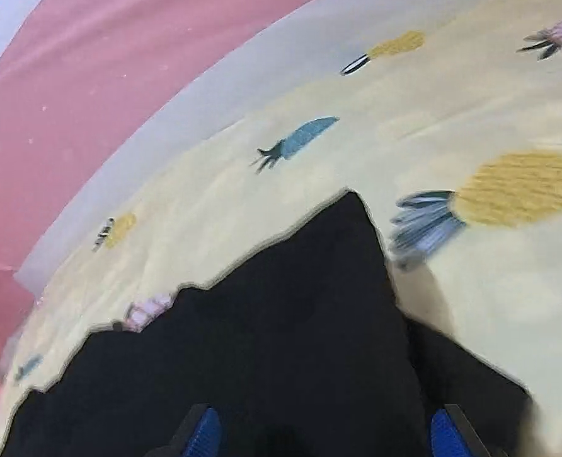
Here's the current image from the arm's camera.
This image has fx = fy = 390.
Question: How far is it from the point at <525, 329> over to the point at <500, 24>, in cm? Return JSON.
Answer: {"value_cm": 57.5}

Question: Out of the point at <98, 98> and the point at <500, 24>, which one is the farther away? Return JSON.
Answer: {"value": "point at <98, 98>"}

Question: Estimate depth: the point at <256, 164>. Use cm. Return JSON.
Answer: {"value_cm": 63.6}

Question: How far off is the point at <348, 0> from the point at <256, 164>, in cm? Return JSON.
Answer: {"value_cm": 38.7}

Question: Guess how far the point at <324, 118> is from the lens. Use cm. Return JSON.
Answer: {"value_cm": 60.4}

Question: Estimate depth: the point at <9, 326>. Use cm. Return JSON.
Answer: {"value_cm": 121.8}

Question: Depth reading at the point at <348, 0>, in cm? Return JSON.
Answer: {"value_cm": 66.9}

